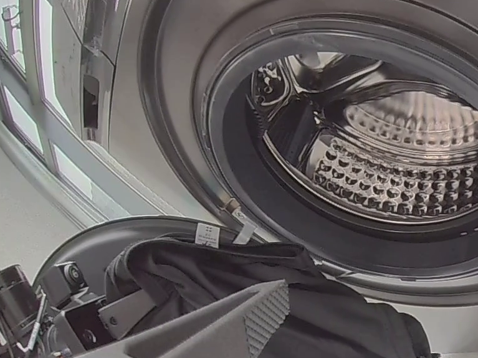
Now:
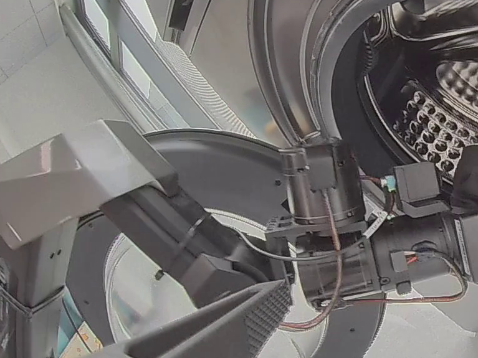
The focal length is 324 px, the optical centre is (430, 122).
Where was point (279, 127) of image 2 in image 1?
[199, 202]
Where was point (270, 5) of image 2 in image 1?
[158, 96]
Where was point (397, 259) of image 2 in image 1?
moved
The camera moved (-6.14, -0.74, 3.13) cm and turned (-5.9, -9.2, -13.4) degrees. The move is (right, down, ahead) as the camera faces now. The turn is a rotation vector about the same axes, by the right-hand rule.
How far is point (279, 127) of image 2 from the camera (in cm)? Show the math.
In image 1: (199, 202)
Lens distortion: too large to triangulate
Estimated depth ≈ 35.9 cm
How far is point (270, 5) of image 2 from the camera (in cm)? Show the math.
In image 1: (158, 96)
Lens distortion: too large to triangulate
Estimated depth ≈ 24.1 cm
